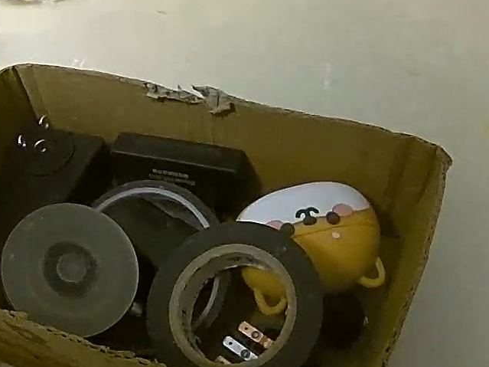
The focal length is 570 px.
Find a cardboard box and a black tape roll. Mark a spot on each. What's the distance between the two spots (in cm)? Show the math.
Cardboard box: at (399, 172), depth ≈ 25.5 cm
Black tape roll: at (234, 244), depth ≈ 23.2 cm
Gap across the image ≈ 8.1 cm
Depth gap = 25.5 − 23.2 = 2.3 cm
Distance = √(gap across the image² + depth gap²) = √(8.1² + 2.3²) = 8.4 cm
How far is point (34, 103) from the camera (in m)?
0.294
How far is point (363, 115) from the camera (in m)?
0.360
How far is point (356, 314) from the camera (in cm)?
25.3
